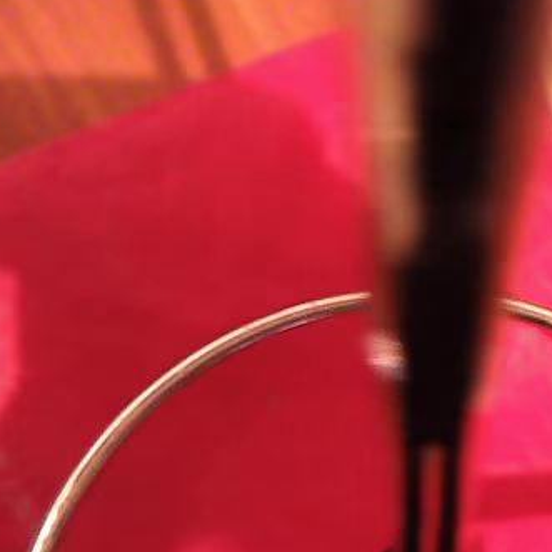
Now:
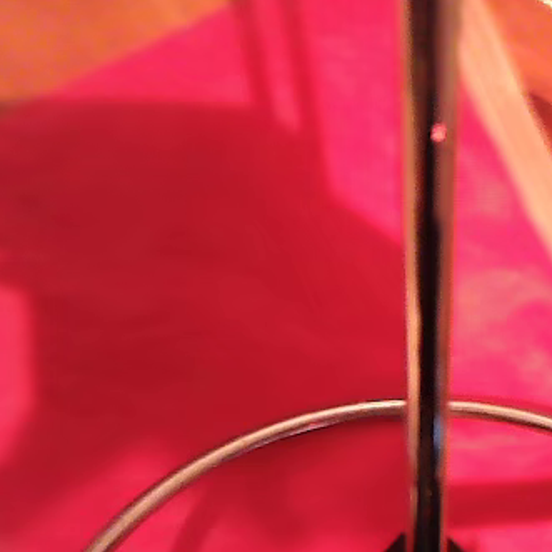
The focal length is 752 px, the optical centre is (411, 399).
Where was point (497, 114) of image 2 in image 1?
out of view
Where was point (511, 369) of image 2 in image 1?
out of view
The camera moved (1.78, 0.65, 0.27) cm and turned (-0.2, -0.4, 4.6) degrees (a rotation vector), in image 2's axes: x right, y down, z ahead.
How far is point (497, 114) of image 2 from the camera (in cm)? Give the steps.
Same point in image 1: out of view, so can't triangulate
Depth: about 18.2 cm
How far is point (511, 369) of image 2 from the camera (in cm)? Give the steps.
Same point in image 1: out of view, so can't triangulate
Depth: about 18.7 cm
